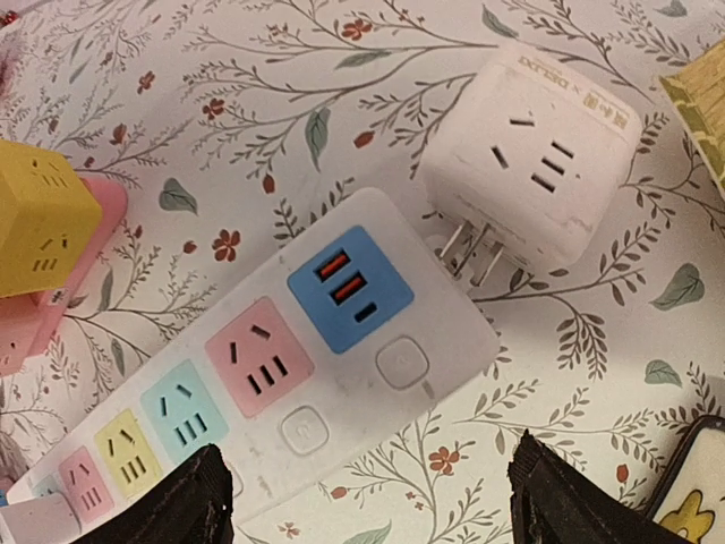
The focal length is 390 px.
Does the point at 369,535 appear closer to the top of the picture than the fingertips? no
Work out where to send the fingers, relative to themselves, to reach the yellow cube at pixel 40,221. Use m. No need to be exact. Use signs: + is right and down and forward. [-0.15, -0.05, 0.07]
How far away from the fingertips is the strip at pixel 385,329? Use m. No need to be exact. 0.05
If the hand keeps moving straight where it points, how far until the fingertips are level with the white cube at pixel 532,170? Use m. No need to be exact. 0.04
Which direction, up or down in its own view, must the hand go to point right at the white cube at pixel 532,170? up
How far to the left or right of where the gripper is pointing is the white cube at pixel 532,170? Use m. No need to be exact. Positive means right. 0.05
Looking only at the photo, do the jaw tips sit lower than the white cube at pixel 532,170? yes
